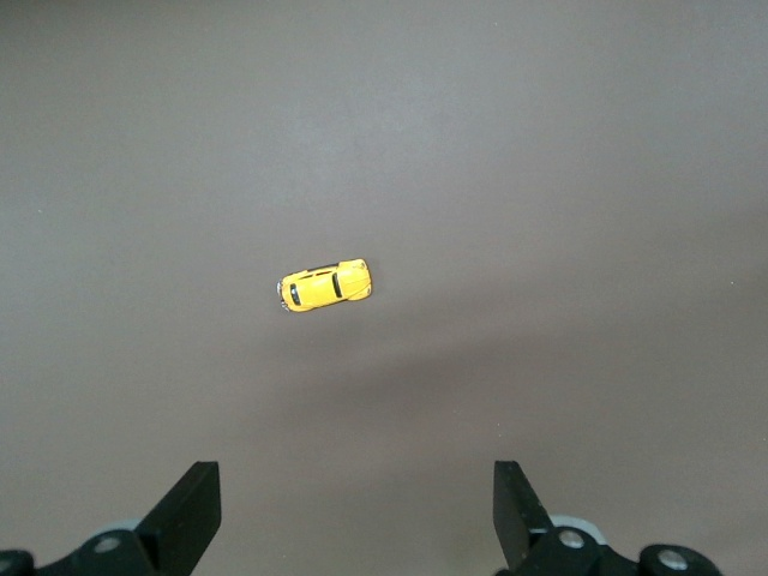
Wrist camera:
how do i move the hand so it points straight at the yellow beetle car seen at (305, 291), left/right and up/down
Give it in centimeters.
left: 8.5, then up: 3.2

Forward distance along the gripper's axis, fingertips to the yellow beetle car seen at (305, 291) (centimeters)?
37.5

